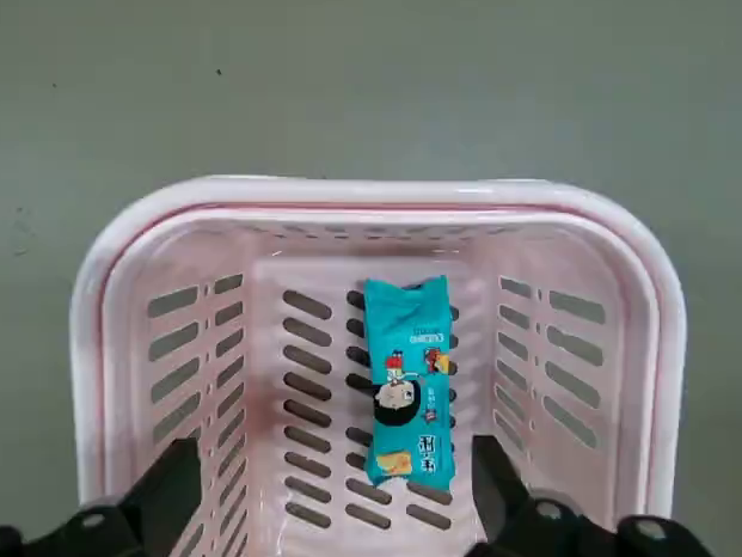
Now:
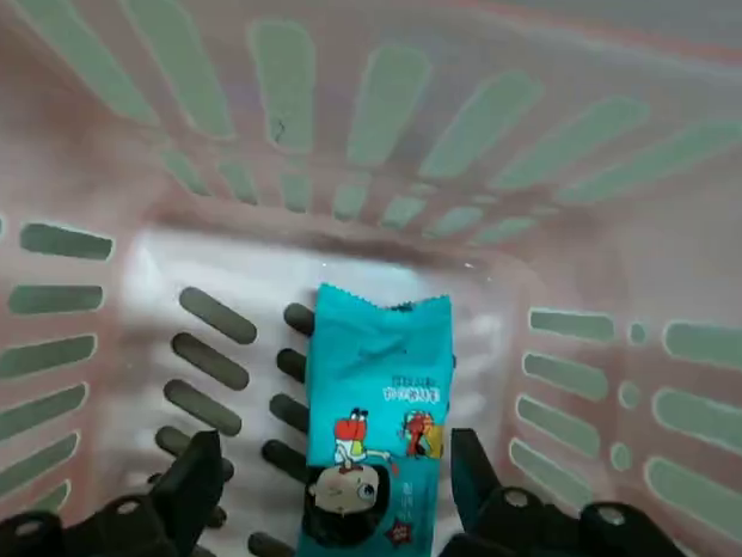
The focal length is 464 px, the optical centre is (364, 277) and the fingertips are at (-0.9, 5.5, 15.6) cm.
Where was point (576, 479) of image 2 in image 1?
[523, 377]
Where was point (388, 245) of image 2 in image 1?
[403, 247]
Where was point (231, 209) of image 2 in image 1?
[304, 241]
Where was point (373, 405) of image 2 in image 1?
[405, 347]
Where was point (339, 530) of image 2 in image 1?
[395, 416]
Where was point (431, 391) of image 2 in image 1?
[438, 335]
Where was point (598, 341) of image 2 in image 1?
[526, 298]
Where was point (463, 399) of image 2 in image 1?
[466, 335]
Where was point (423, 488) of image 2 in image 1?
[440, 390]
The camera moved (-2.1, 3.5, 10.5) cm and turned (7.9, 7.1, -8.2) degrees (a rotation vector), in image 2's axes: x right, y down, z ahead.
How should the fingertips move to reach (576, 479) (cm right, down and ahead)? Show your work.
Match in image 1: (523, 377)
Lens distortion: small
Corrected for the turn = (523, 377) rotated by (-7.9, -7.1, 8.2) degrees = (446, 460)
Disparity in x = 446 - 576 = -130 px
Pixels from centre = 446 - 364 = 82 px
Depth = (focal length × move right - pixels from centre × move ahead) / disparity = (464 × (-2.1) - 82 × 10.5) / (-130) = (-974.4 - 861) / (-130) = -1835.4 / (-130) = 14.1 cm
Right of the camera = (x - centre x) × depth / focal length = (576 - 364) × 14.1 / 464 = 6.4 cm
Down from the camera = (y - centre y) × depth / focal length = (479 - 277) × 14.1 / 464 = 6.1 cm
From the fingertips = (right, down, depth) - fingertips = (6.4, 6.1, 14.1) - (-0.9, 5.5, 15.6) = (7.3, 0.6, -1.5) cm
Is that point where the fingertips would close? no
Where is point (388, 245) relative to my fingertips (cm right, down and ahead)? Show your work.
Match in image 1: (403, 247)
Lens distortion: small
Corrected for the turn = (403, 247) rotated by (-7.9, -7.1, 8.2) degrees = (345, 313)
Disparity in y = 313 - 245 = 68 px
Pixels from centre = 313 - 277 = 36 px
Depth = (focal length × move down - pixels from centre × move ahead) / disparity = (464 × 3.5 - 36 × 10.5) / 68 = (1624 - 378) / 68 = 1246 / 68 = 18.3 cm
Right of the camera = (x - centre x) × depth / focal length = (388 - 364) × 18.3 / 464 = 0.9 cm
Down from the camera = (y - centre y) × depth / focal length = (245 - 277) × 18.3 / 464 = -1.3 cm
From the fingertips = (right, down, depth) - fingertips = (0.9, -1.3, 18.3) - (-0.9, 5.5, 15.6) = (1.8, -6.8, 2.7) cm
Is that point where the fingertips would close? no
